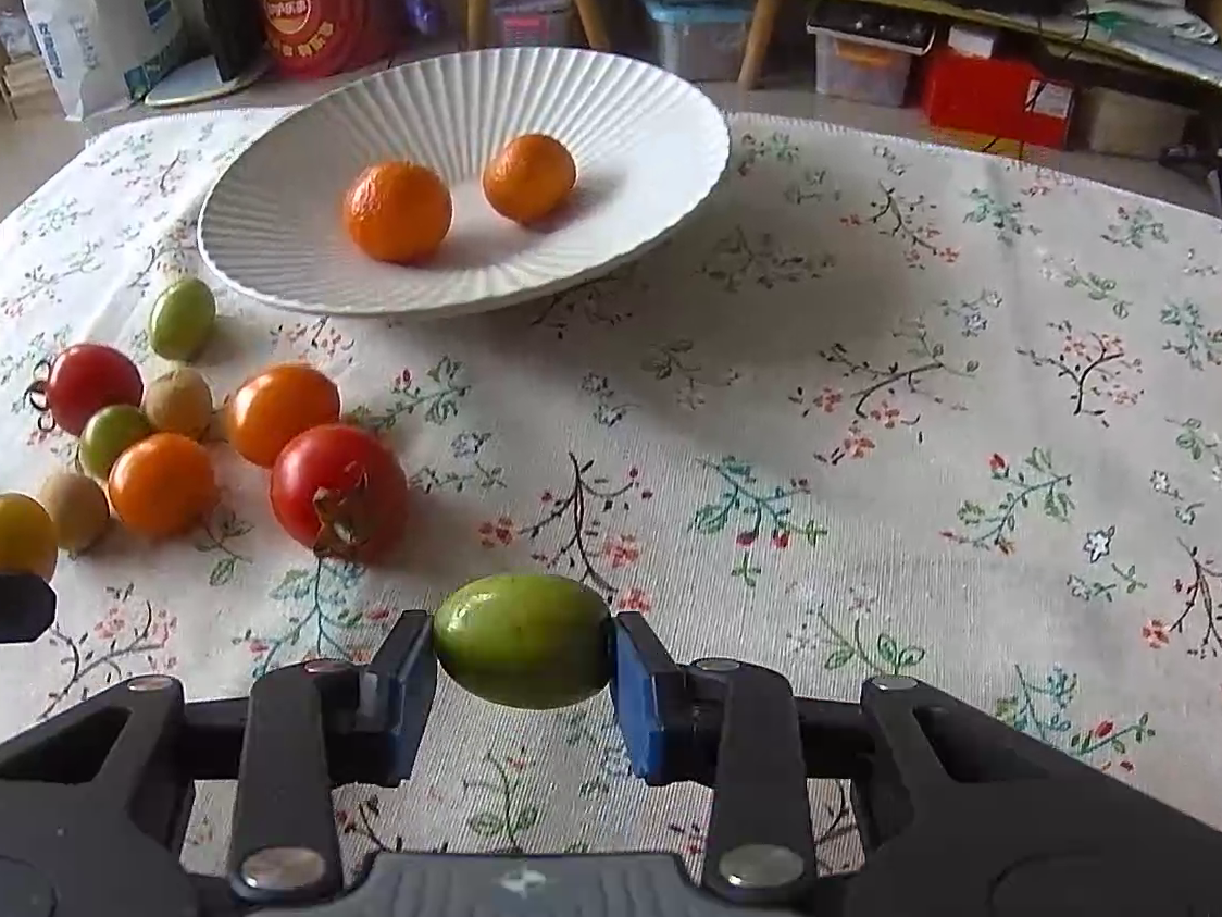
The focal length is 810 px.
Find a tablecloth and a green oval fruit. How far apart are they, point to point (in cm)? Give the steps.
Tablecloth: at (1018, 412), depth ≈ 23.6 cm
Green oval fruit: at (523, 641), depth ≈ 13.0 cm
Gap in the image plane ≈ 17.2 cm
Depth gap = 23.6 - 13.0 = 10.6 cm
Distance = √(gap in the image plane² + depth gap²) = √(17.2² + 10.6²) = 20.2 cm
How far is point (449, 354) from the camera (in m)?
0.28
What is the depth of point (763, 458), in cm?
23.6
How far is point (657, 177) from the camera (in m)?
0.29
